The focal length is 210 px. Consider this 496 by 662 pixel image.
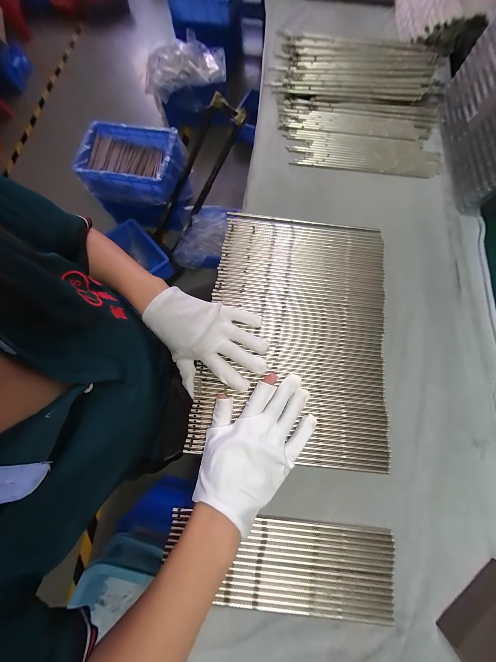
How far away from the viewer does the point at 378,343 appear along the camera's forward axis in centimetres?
30.9

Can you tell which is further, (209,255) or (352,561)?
(209,255)

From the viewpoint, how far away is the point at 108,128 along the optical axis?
0.96 meters

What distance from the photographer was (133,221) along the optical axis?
3.200 feet

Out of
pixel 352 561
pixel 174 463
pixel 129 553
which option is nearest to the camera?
pixel 352 561

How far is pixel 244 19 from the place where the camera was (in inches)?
55.41

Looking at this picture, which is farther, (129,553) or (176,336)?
(129,553)

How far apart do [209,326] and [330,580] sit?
31.7 centimetres

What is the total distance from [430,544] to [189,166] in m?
1.48

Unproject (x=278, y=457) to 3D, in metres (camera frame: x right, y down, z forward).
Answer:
(0.034, 0.143, 0.242)

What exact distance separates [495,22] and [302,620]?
84.6cm

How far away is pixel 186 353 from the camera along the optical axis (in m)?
0.27

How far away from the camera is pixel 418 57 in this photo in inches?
15.51

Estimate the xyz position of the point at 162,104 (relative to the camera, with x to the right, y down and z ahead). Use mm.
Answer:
(-475, -1250, 1186)

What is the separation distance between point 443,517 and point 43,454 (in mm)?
405

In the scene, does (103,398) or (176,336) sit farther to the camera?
(176,336)

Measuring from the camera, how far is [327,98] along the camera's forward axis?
0.40 m

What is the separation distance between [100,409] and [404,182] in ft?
1.88

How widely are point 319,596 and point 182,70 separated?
1.84 m

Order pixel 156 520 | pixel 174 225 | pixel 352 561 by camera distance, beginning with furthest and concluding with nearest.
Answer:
pixel 174 225 > pixel 156 520 > pixel 352 561

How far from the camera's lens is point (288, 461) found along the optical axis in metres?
0.24

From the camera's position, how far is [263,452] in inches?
9.27

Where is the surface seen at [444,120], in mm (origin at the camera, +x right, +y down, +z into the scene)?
(366, -391, 399)
